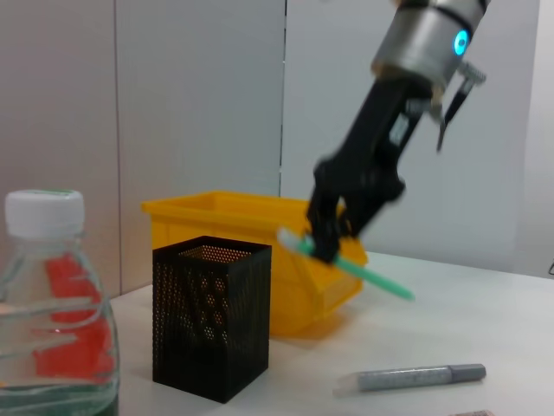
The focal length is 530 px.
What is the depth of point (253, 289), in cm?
42.0
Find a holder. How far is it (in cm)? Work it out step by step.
Pixel: (209, 316)
Endpoints: (152, 319), (269, 319)
Size in the image = 269 - 152 = 117 px
True size ≈ 9.6 cm
Depth = focal length × true size / size in the image = 530 × 9.6 / 117 = 43.5 cm
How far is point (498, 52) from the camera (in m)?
0.777
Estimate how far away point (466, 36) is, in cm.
37.5
